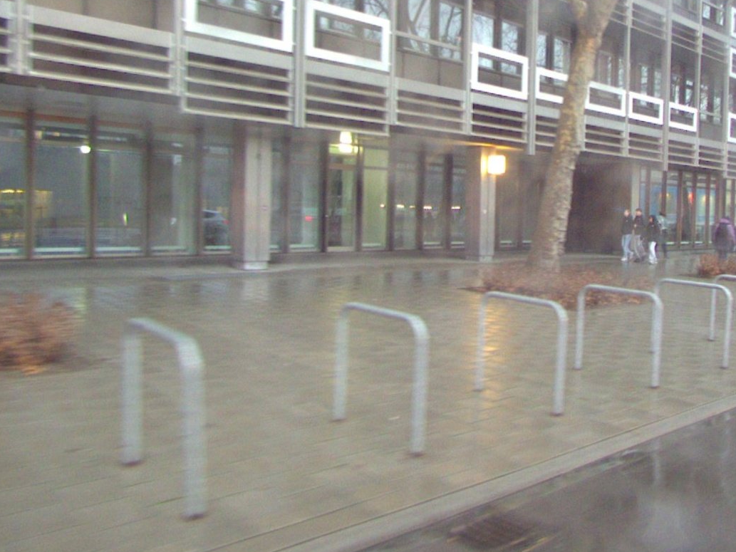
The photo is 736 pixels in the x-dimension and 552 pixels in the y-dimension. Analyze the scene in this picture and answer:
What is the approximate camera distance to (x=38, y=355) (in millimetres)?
6486

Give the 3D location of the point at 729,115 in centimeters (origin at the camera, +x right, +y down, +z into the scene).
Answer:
(1407, -600, 2636)

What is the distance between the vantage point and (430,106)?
17.7 m

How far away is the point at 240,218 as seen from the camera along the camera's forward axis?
1529 cm

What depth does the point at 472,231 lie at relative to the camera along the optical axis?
20118mm

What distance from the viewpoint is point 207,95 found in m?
12.7

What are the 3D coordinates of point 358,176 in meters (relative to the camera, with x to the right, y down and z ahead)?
(-0.27, -2.78, 20.44)

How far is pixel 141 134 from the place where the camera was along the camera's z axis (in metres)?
16.7

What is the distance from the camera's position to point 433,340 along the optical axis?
26.9 ft

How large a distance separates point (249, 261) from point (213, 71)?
12.6 ft

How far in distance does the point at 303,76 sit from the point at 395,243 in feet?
23.7

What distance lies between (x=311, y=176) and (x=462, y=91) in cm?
518

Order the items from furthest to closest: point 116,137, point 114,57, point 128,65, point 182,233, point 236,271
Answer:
point 116,137 > point 182,233 > point 236,271 > point 114,57 > point 128,65

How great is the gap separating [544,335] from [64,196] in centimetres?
2113

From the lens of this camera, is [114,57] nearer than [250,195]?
Yes

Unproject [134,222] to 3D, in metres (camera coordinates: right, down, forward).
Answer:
(-6.43, -1.44, 19.91)

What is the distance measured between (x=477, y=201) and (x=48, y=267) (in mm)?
11149

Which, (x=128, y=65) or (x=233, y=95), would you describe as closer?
(x=128, y=65)

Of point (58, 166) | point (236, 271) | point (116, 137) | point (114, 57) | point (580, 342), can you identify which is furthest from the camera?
point (58, 166)

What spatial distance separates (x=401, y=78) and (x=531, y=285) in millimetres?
5987

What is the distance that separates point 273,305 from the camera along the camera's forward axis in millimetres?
10290

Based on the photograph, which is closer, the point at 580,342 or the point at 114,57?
the point at 580,342

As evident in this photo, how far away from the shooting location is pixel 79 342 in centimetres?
747
